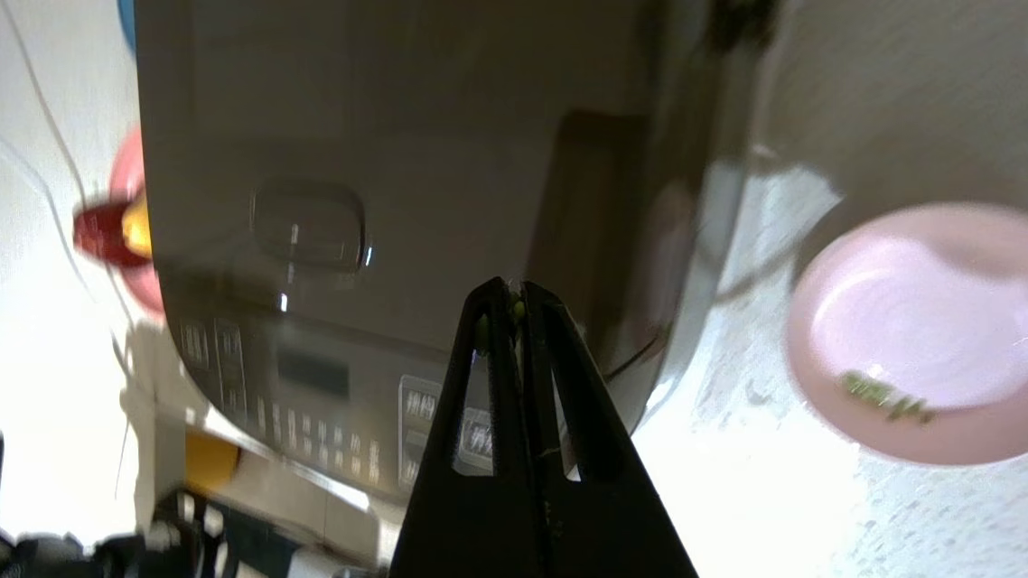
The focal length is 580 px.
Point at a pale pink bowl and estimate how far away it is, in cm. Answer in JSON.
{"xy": [976, 236], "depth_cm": 27.8}
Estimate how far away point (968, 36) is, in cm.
26.8
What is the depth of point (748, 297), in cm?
33.3
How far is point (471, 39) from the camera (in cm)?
16.8
